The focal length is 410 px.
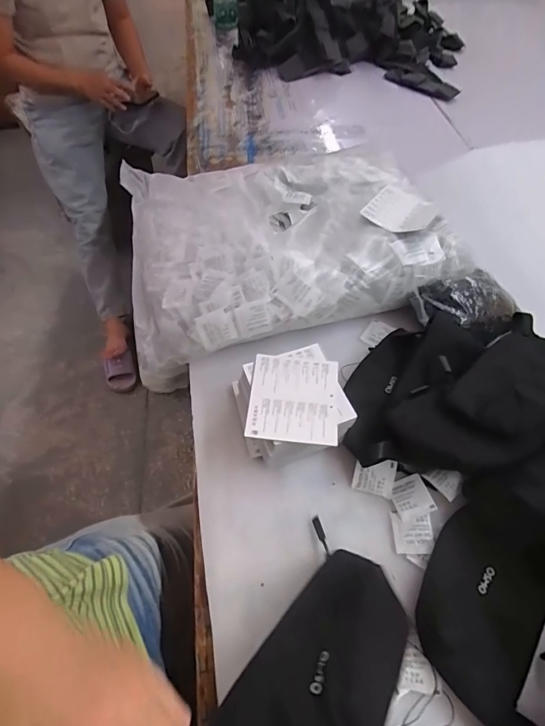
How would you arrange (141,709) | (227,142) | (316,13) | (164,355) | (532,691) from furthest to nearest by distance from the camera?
(316,13) → (227,142) → (164,355) → (532,691) → (141,709)

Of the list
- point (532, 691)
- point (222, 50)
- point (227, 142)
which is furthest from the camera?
point (222, 50)

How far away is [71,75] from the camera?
1.16 m

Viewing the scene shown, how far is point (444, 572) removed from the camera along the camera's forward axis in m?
0.38

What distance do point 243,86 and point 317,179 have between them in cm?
60.4

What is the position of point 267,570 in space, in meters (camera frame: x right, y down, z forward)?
(-0.005, 0.199, 0.390)

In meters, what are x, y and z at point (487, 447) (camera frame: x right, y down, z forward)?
(0.208, 0.081, 0.393)

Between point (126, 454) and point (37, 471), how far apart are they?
0.823 ft

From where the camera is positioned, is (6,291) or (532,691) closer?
(532,691)

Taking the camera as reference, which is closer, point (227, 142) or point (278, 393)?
point (278, 393)

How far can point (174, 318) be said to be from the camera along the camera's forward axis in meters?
0.49

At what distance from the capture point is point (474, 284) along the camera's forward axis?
53.2 centimetres

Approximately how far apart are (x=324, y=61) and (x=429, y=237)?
0.81 metres

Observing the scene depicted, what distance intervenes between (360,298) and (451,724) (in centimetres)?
42.4

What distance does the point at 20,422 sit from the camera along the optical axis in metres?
1.30

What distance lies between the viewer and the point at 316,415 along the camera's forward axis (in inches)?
16.05

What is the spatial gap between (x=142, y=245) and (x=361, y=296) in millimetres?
312

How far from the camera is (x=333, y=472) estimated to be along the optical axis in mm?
443

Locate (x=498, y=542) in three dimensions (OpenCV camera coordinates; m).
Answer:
(0.213, 0.170, 0.384)

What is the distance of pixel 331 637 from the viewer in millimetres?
302

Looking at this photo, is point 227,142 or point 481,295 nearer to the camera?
point 481,295

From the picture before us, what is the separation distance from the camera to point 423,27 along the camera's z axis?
1151mm

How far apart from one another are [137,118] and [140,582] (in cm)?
138.5
